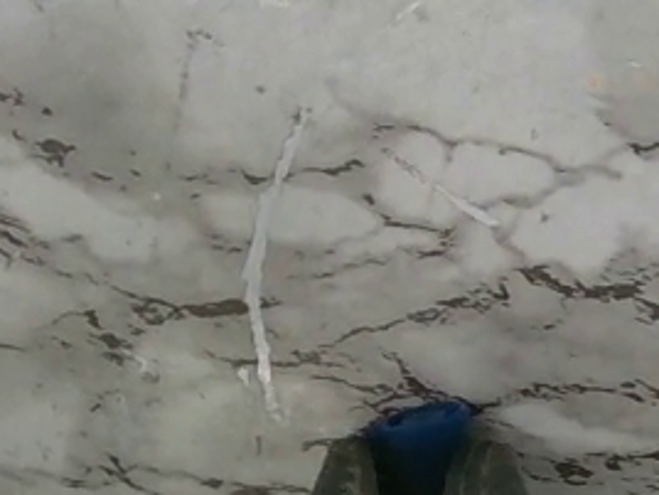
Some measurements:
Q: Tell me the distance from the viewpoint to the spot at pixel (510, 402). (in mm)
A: ~147 mm
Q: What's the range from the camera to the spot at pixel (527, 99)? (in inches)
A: ~5.5 in
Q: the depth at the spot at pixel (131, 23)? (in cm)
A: ~15.3 cm
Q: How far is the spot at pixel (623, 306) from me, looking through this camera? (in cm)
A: ~14.1 cm
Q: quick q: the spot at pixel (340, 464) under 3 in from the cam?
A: no
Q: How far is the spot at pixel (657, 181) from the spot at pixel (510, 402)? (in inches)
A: ~1.4 in
